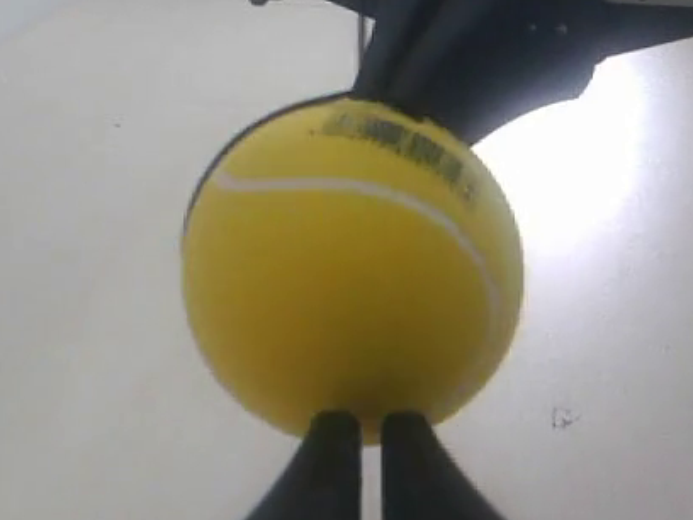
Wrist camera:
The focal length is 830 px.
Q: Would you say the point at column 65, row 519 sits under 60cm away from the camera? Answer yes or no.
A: yes
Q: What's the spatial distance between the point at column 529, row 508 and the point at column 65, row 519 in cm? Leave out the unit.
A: 16.3
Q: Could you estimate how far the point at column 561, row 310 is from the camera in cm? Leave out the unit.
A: 38.8
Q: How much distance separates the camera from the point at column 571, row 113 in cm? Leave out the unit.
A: 57.4
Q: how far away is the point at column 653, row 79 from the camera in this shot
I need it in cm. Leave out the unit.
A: 61.9
